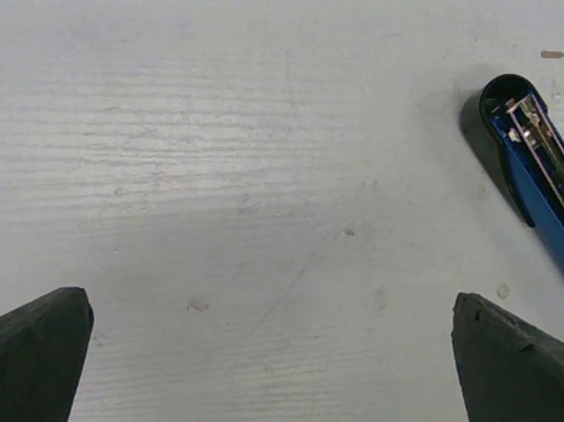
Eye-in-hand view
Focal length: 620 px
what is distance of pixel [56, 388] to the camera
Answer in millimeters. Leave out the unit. 129
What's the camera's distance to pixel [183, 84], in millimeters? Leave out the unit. 255
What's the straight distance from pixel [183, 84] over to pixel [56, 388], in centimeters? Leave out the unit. 15.4
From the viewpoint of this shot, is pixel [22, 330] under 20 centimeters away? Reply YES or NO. YES
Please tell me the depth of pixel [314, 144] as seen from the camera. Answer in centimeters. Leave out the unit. 26.4
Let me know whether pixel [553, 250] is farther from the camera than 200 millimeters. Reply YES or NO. YES
